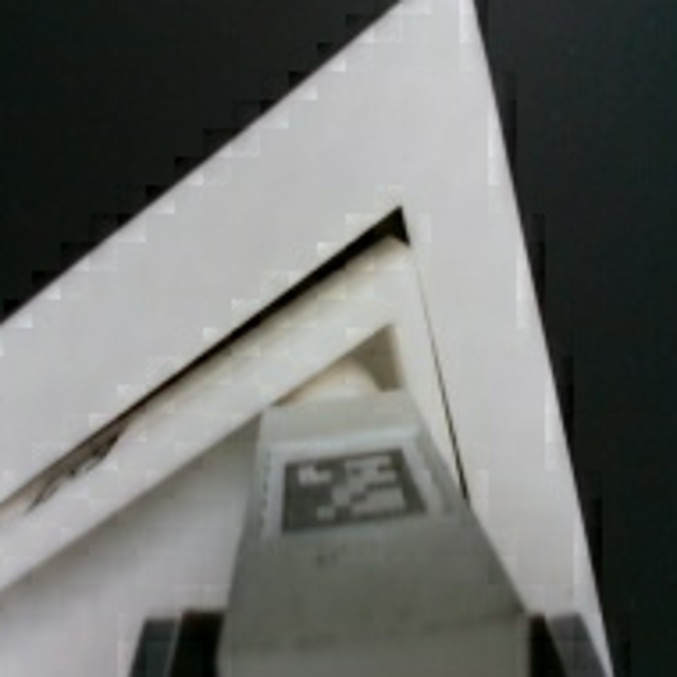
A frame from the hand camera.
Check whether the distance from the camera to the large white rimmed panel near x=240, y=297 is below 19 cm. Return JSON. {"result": true}
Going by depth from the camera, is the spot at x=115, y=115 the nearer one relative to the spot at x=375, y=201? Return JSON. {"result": false}
